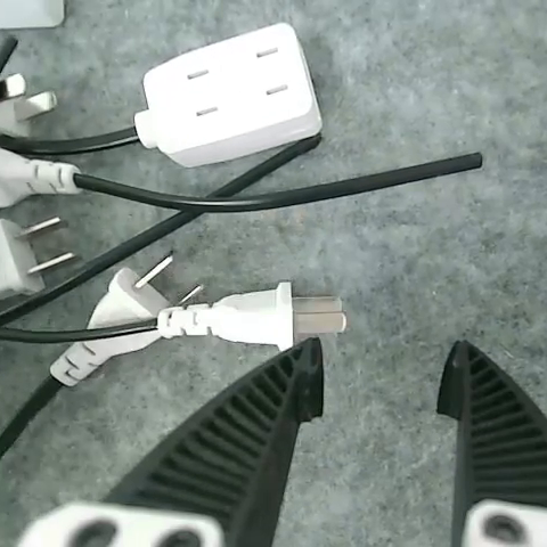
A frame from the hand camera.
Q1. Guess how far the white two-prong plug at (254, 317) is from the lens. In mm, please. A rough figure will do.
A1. 149 mm

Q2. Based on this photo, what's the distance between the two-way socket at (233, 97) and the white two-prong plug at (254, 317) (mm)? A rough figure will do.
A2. 65 mm

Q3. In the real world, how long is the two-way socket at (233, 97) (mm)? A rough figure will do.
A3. 58 mm

